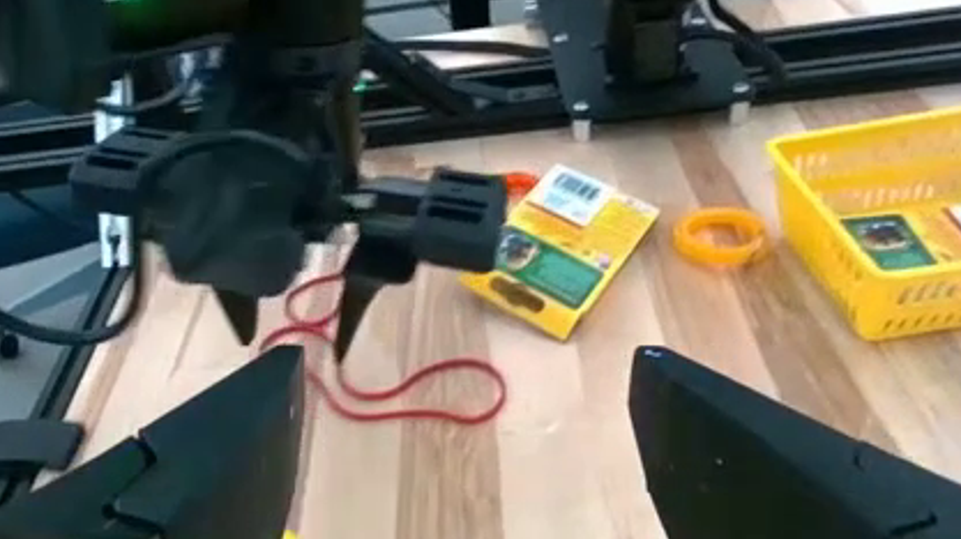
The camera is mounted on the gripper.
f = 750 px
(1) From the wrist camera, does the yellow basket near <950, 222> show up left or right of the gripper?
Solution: Right.
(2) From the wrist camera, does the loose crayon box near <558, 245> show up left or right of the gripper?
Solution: Right.
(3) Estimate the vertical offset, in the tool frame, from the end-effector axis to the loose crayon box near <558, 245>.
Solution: 9.2 cm down.
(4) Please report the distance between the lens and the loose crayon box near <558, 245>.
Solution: 42.3 cm.
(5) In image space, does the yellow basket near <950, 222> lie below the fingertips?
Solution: No.
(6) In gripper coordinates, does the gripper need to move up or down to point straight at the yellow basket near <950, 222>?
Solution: Down.
